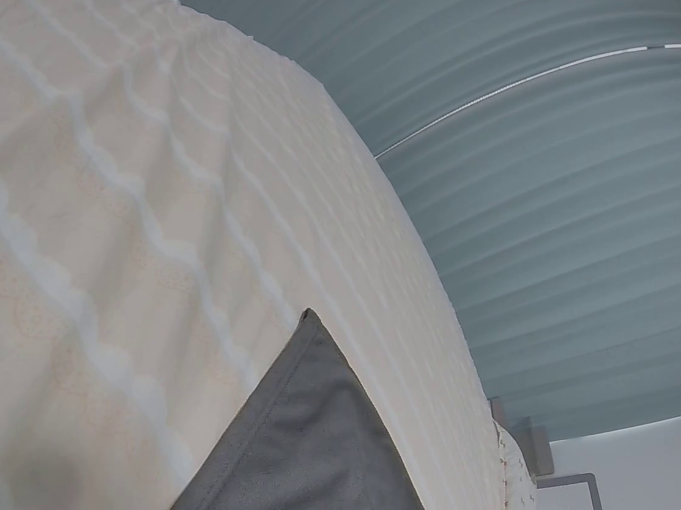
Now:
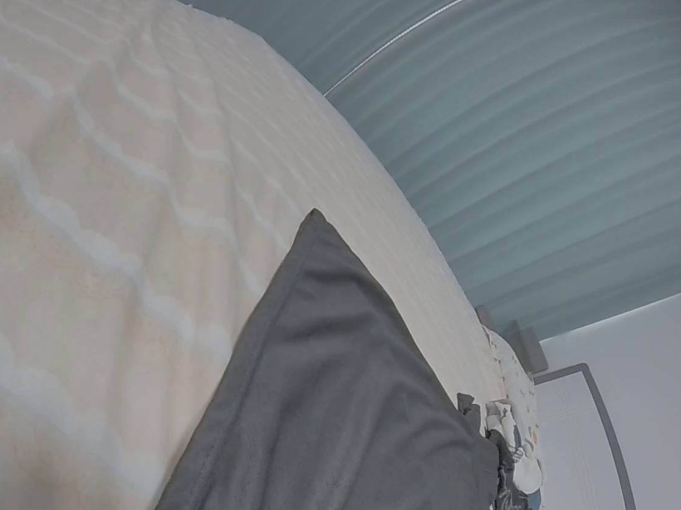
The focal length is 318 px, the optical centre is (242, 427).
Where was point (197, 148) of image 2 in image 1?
[157, 228]
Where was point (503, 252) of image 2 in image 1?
[529, 348]
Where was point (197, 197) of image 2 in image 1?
[123, 316]
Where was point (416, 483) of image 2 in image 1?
out of view
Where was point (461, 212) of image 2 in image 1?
[494, 300]
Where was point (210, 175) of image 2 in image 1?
[159, 275]
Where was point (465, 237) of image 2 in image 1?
[493, 326]
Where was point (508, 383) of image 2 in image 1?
[509, 489]
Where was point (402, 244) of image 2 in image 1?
[424, 340]
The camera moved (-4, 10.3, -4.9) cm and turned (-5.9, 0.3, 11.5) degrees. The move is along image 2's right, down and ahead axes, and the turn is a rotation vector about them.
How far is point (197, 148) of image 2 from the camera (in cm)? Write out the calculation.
In image 1: (157, 228)
Lens distortion: too large to triangulate
Depth by eye ~ 20.7 cm
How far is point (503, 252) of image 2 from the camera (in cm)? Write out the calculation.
In image 1: (529, 348)
Lens distortion: too large to triangulate
Depth by eye ~ 118.6 cm
